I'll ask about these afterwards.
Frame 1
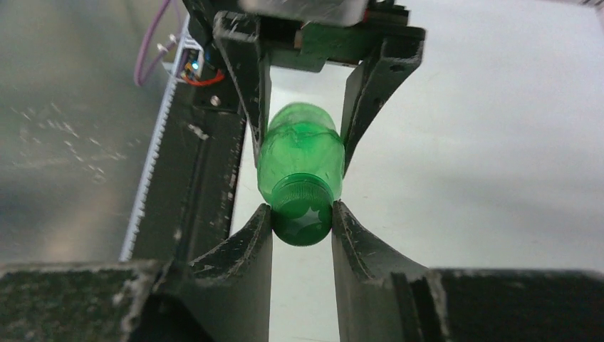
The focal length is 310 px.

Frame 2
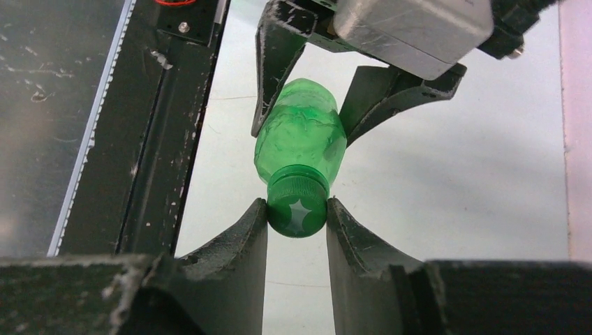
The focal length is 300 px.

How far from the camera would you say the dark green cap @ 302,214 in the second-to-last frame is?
5.5 in

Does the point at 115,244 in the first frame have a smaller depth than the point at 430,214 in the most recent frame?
Yes

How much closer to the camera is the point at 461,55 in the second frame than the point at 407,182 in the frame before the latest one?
14.8 in

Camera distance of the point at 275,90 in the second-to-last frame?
19.9 in

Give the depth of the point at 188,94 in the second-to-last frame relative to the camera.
19.1 in

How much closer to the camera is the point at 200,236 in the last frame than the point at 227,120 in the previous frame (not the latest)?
3.3 in

